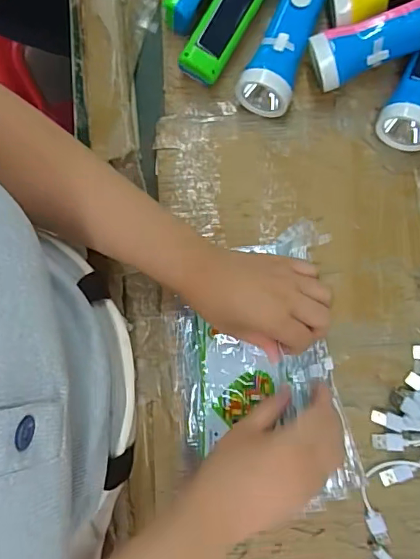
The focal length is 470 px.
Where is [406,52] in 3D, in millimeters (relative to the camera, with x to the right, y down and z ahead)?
(189, -219, 446)

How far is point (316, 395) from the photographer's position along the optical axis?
37.4 centimetres

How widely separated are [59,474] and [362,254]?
0.348 m

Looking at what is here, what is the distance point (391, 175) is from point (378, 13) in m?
0.152

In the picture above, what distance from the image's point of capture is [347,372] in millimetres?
440

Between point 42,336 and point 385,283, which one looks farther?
point 385,283

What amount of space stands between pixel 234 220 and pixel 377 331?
6.79 inches

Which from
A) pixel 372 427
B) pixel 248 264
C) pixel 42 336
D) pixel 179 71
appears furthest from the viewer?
pixel 179 71

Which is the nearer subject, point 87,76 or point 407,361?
point 407,361

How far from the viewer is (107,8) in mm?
491

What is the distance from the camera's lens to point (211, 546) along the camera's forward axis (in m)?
0.330

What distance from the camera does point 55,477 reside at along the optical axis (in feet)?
0.652

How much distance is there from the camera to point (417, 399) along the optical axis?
16.38 inches

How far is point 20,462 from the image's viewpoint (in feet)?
0.587

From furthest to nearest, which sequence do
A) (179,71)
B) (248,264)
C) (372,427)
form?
(179,71) > (372,427) > (248,264)

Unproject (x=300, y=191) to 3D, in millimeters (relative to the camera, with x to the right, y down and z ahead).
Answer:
(90, -88, 467)

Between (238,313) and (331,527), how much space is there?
21.0 cm

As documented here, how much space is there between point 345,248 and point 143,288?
19.9cm

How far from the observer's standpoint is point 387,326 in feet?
1.453

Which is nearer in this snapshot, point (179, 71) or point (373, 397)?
point (373, 397)

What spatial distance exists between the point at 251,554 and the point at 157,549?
137 millimetres

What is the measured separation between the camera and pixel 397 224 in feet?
1.511

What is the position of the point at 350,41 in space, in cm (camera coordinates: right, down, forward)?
(13.0, -22.1, 42.9)
